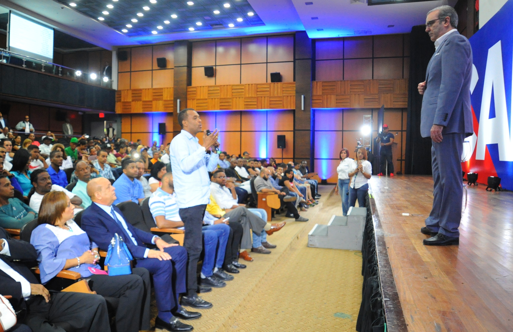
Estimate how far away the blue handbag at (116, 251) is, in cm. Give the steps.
Edges: (117, 233), (115, 275)
True size ≈ 25.9 cm
Size in the image = √((117 − 115)² + (275 − 233)²) = 42 px
Focal length ≈ 350 px
Distance = focal length × true size ÷ size in the image = 350 × 25.9 ÷ 42 = 215.8 cm
